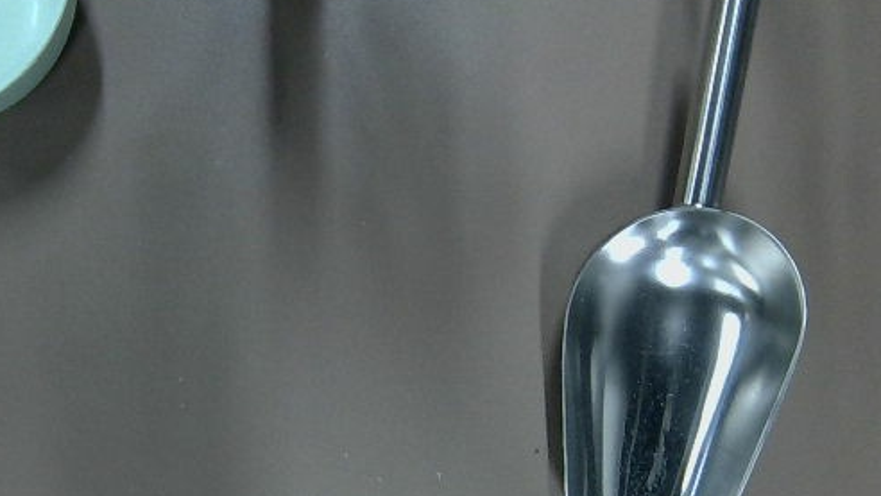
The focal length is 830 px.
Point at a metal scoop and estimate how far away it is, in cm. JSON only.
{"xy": [686, 314], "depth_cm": 34.0}
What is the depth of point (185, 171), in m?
0.380
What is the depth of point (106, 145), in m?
0.381
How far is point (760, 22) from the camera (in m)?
0.379
